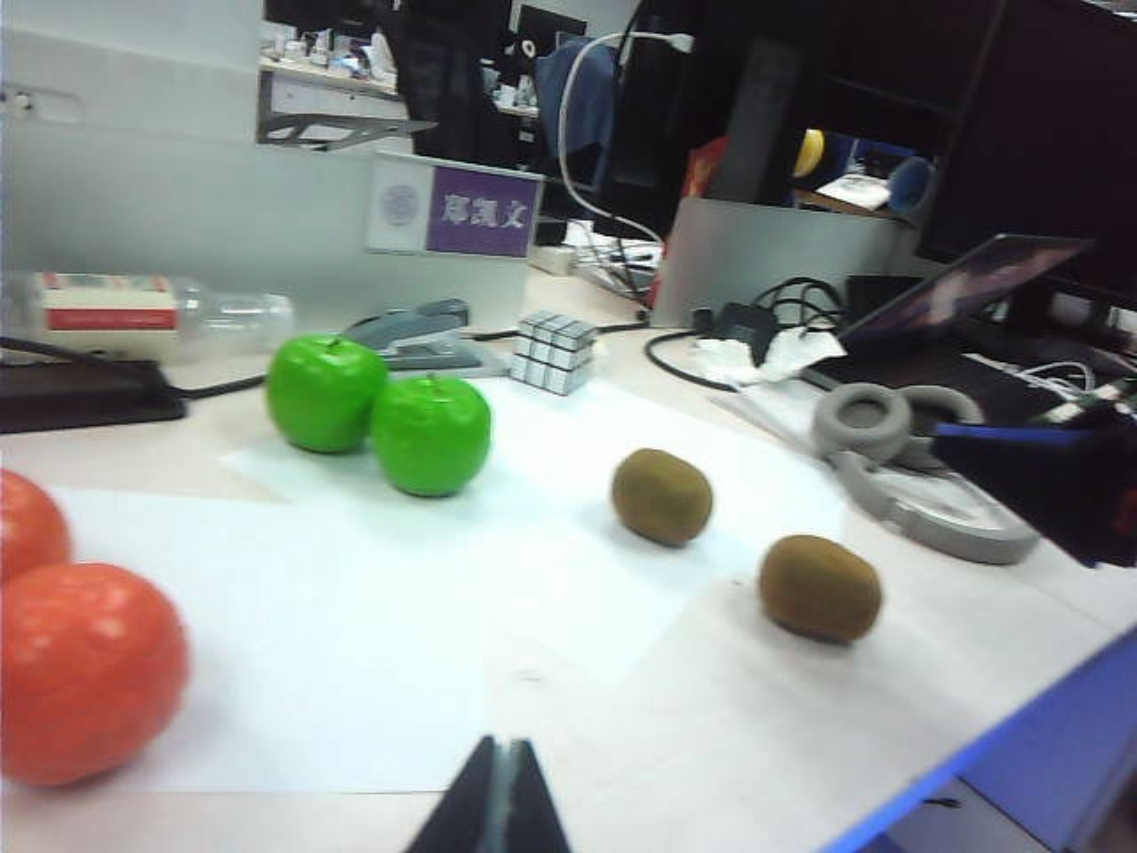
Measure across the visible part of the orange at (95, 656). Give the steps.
Real span ≈ 7.2 cm
Edge pixels: (93, 775), (98, 563)
Span in pixels = √((98 − 93)² + (775 − 563)²) = 212 px
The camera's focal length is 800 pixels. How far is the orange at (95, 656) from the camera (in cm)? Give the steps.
Distance = focal length × real span ÷ span in pixels = 800 × 7.2 ÷ 212 = 27.2 cm
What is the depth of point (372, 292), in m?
0.762
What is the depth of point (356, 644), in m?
0.392
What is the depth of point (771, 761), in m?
0.379
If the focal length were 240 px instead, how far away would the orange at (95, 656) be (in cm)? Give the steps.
Distance = focal length × real span ÷ span in pixels = 240 × 7.2 ÷ 212 = 8.2 cm
